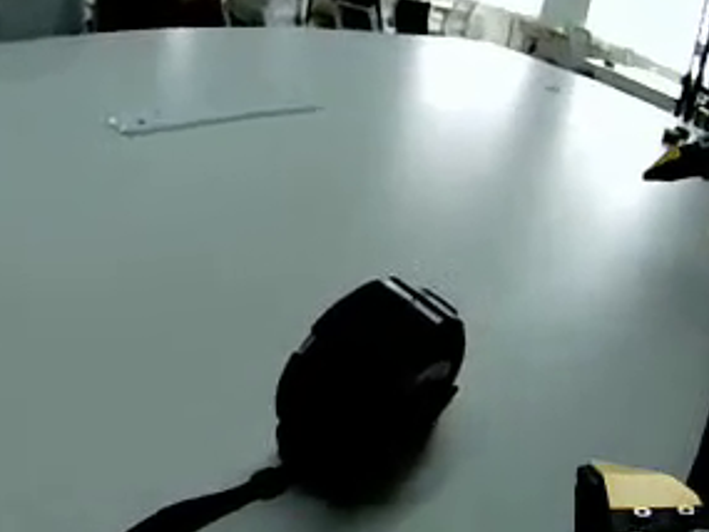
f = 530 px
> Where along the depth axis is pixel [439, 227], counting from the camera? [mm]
445 millimeters
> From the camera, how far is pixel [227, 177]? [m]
0.45 meters
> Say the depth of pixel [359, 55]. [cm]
101 centimeters
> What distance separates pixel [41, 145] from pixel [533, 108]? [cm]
82 centimeters
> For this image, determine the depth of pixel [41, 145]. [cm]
44 centimeters
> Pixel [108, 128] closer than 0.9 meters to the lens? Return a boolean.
true
